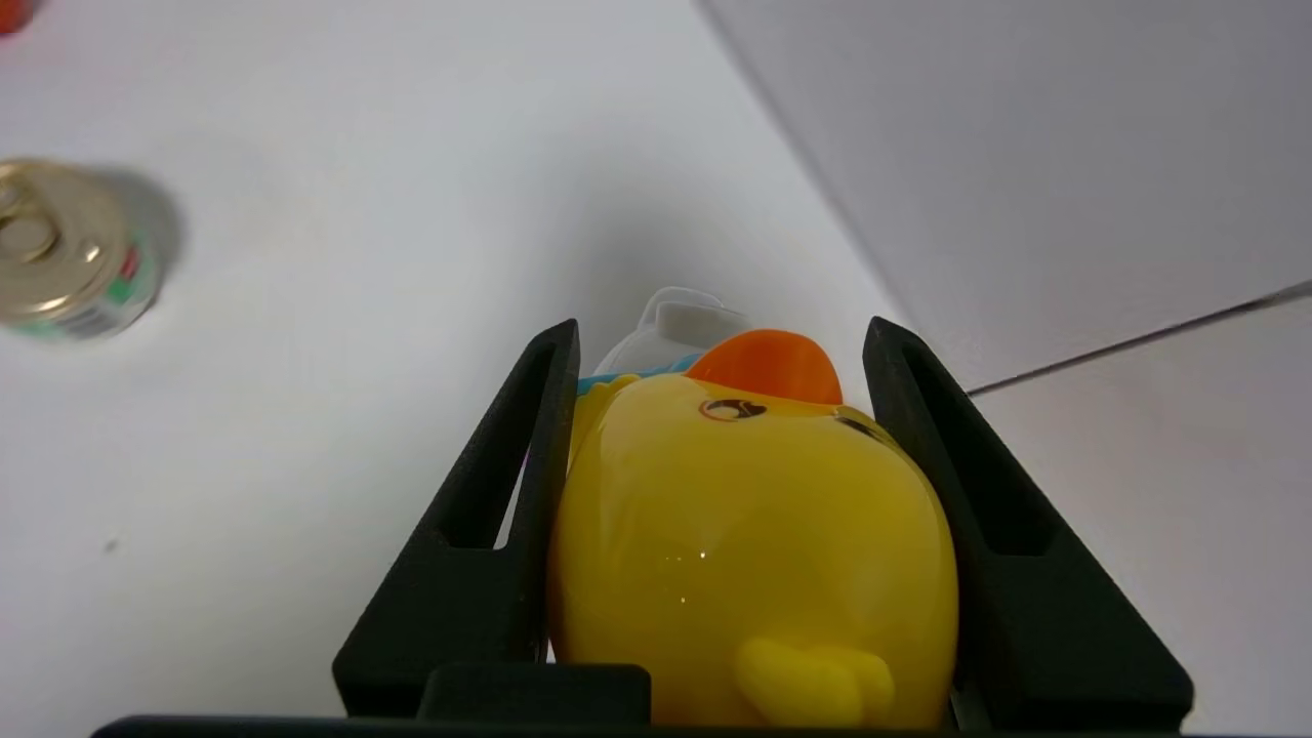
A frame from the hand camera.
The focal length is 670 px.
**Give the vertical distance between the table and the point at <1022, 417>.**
About 3.5 cm.

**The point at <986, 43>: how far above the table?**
About 13.2 cm.

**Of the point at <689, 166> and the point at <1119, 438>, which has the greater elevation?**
The point at <1119, 438>.

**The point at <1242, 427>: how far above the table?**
About 12.9 cm.

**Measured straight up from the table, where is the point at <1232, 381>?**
About 13.7 cm.

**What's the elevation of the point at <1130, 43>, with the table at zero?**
About 17.4 cm.

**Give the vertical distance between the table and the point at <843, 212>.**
About 0.0 cm.

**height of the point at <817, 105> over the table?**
About 3.3 cm.

